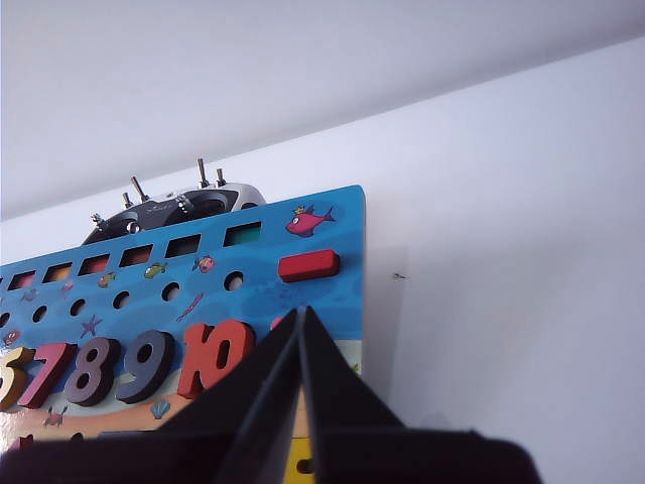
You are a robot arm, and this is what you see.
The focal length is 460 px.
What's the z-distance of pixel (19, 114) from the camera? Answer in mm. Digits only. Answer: 600
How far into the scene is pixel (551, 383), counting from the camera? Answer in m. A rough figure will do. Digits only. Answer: 0.20
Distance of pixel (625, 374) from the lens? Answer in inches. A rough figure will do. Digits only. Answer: 8
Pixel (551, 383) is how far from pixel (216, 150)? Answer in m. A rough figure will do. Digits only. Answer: 0.50
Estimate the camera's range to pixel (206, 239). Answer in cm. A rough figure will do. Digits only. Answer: 28
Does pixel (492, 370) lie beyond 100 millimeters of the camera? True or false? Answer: True.
